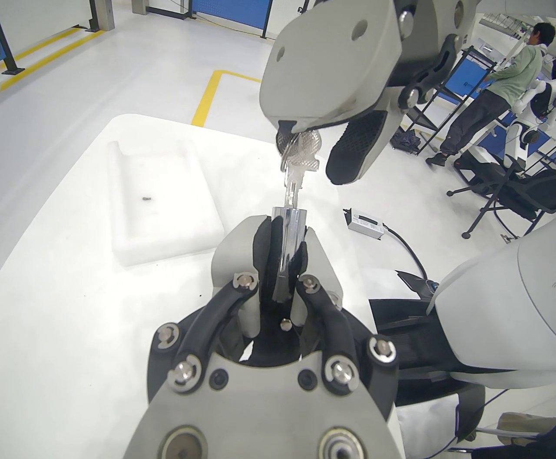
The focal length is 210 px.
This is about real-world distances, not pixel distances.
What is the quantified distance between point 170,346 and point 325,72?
10.7cm

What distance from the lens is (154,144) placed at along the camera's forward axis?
48.1 cm

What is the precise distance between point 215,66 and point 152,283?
3083mm

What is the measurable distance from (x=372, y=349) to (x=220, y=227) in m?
0.317

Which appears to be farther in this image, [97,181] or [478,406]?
[478,406]

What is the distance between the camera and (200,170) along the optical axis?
0.416 m

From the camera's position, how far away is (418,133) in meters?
2.821

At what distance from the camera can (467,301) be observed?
0.353 metres

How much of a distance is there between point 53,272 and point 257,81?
2972 millimetres

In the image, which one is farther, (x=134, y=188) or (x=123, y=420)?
(x=134, y=188)

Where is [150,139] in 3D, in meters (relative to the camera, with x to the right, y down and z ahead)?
(-0.277, -0.224, 0.486)

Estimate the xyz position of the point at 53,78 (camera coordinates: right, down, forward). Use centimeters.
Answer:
(-185.0, -134.7, 159.5)

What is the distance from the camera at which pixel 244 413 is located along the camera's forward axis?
51 millimetres

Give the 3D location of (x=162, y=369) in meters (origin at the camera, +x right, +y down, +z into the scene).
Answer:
(-0.032, 0.042, 0.062)

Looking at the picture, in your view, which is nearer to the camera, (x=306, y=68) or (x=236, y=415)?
(x=236, y=415)

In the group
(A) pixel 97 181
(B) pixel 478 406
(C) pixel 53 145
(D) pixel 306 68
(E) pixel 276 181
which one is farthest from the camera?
(C) pixel 53 145

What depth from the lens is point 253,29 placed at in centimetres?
371.8

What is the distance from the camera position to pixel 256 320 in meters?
0.094

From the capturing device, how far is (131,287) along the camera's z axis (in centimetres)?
29.7

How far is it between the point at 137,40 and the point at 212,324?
3.801 meters

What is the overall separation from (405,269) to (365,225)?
0.374m

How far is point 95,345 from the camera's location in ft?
0.811

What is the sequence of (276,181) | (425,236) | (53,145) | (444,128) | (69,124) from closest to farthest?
(276,181), (53,145), (69,124), (425,236), (444,128)
